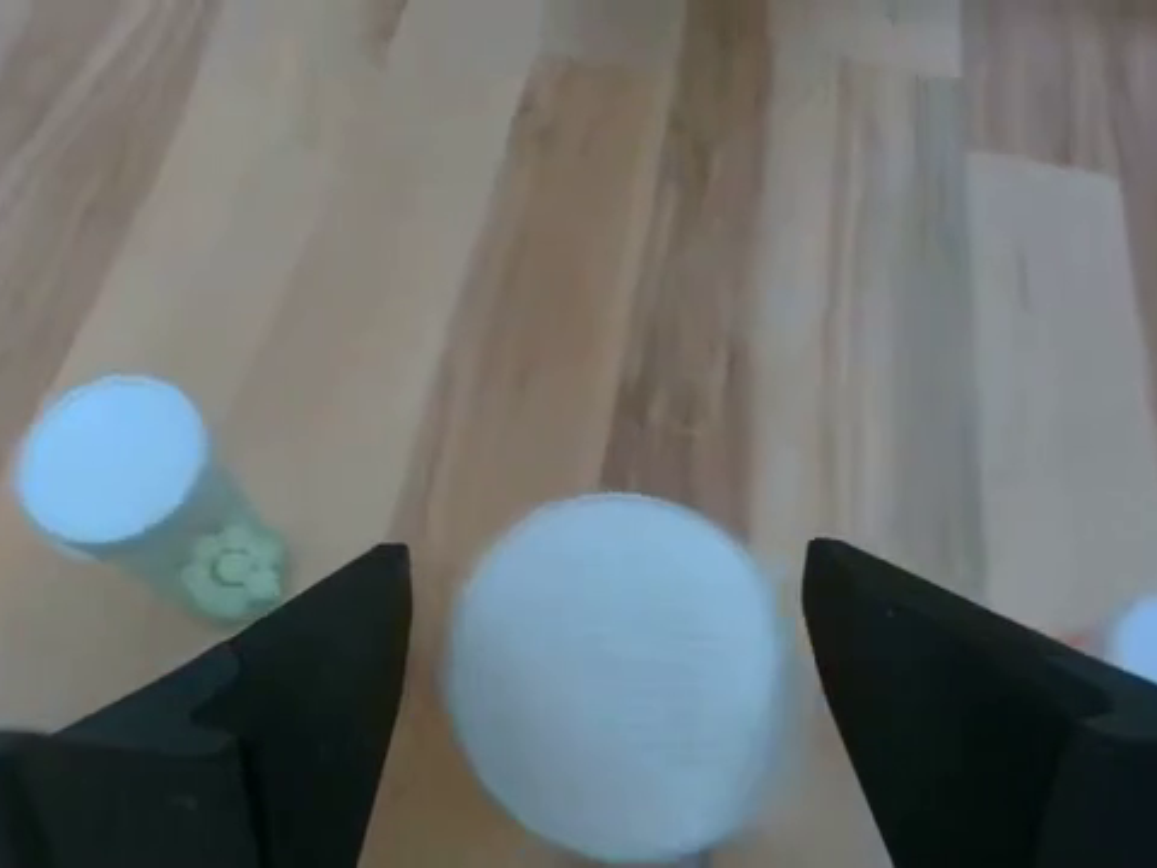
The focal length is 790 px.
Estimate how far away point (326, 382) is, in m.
0.187
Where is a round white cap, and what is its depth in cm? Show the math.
Pixel: (112, 456)
Endpoints: (32, 518), (188, 400)
Span in pixels = √((188 − 32)² + (518 − 400)²) = 196 px
True span ≈ 2.6 cm
Distance from the camera = focal length × true span ÷ span in pixels = 790 × 2.6 ÷ 196 = 10.5 cm
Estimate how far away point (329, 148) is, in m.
0.220
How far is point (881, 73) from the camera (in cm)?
24.3
